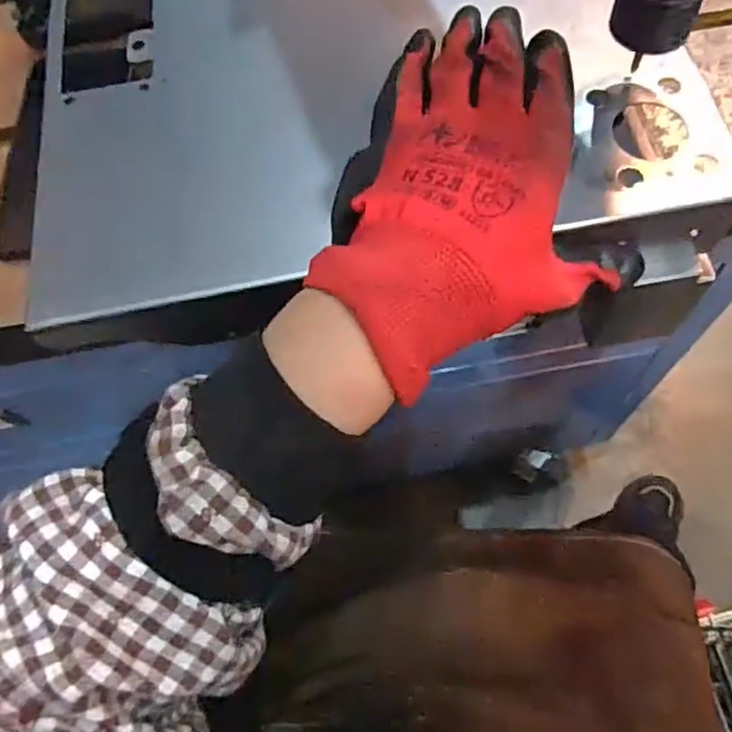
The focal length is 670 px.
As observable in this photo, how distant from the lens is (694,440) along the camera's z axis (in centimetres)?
118.2

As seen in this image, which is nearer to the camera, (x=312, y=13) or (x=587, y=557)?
(x=312, y=13)

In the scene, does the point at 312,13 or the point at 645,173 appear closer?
the point at 645,173

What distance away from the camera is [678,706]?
51.2 centimetres

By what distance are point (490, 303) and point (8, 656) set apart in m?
0.19

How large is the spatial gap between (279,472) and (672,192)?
497 millimetres

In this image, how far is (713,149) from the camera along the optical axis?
272 mm

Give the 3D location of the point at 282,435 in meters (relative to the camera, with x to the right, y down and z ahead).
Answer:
(-0.080, 0.066, 0.684)

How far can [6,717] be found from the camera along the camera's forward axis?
0.23 m

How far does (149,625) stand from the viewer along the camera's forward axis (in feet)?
0.77

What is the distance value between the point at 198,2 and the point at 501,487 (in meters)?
0.98

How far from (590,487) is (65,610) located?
1.01 meters

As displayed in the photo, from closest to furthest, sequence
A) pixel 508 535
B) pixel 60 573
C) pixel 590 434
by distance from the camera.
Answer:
pixel 60 573
pixel 508 535
pixel 590 434

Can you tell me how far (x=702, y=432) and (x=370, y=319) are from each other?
3.726ft

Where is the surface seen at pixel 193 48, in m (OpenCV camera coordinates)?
(-0.084, -0.156, 0.318)

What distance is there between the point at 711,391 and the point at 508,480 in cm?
39.3

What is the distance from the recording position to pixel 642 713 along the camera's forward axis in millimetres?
503

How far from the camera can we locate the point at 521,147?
9.43 inches

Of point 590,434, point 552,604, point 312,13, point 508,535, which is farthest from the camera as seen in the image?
point 590,434

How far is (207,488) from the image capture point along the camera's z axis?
222 millimetres

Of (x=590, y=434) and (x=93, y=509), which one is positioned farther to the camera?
(x=590, y=434)

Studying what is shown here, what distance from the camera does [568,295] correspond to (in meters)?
0.26

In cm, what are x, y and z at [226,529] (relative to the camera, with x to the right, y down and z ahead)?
(-4.3, 5.0, 22.3)
